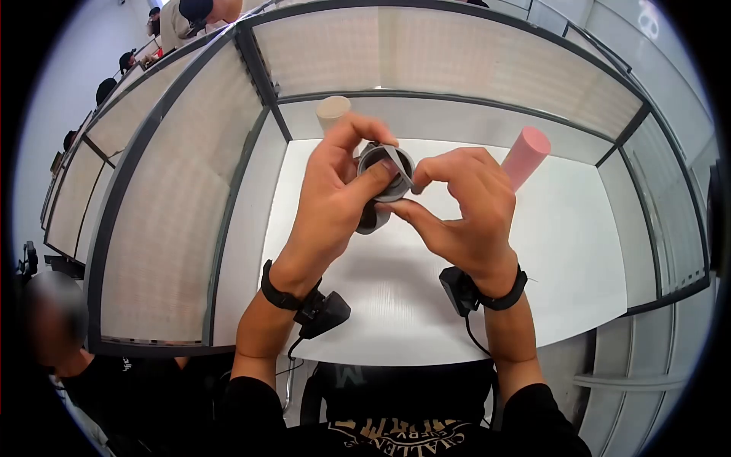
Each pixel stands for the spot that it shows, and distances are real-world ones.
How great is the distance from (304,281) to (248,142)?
308 millimetres

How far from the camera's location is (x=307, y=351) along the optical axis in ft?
1.180

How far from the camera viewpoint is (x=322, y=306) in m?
0.230

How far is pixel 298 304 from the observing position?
23.2cm

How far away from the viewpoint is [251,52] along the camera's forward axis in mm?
307

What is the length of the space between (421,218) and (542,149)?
280mm

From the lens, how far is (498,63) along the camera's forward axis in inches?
12.71

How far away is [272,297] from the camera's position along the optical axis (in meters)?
0.226

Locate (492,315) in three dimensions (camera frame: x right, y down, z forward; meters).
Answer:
(0.158, 0.125, 0.255)

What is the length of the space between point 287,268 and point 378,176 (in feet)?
0.374

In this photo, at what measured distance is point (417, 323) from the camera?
37.5 cm

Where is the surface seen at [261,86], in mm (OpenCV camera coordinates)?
(-217, -264, 377)

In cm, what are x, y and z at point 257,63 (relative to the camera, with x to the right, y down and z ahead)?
(-21.4, -29.3, 33.3)

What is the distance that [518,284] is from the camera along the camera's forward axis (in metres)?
0.213

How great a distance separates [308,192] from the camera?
7.33 inches
